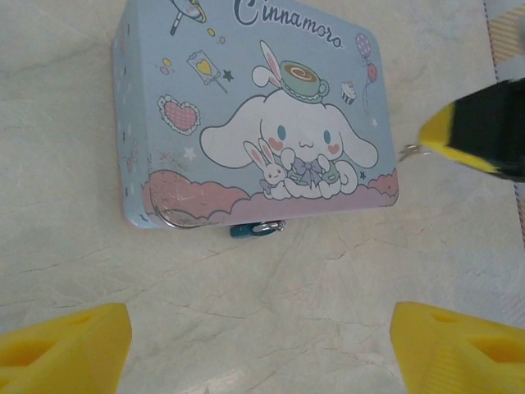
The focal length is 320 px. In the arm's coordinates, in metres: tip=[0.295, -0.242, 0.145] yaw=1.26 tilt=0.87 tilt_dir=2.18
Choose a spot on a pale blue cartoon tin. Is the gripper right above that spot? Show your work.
Pale blue cartoon tin: pixel (255, 115)
Going straight down, the gripper lands at: (138, 291)
Gap right in the image ~ 0.032 m
Gap up in the image ~ 0.091 m
Image right, in the arm's axes = (cos(yaw), sin(yaw)) = (cos(1.26), sin(1.26)) = (0.306, 0.952)
Image up, in the arm's axes = (-sin(yaw), cos(yaw)) = (-0.952, 0.306)
Move = gap right * image right + gap up * image up = 0.032 * (0.306, 0.952) + 0.091 * (-0.952, 0.306) = (-0.077, 0.058) m
Target = tip + move = (0.295, -0.242) + (-0.077, 0.058) = (0.218, -0.184) m
Length of the move = sqrt((-0.077)**2 + 0.058**2) = 0.096 m
Lined up (within 0.02 m)? 0.096 >= 0.02, so no
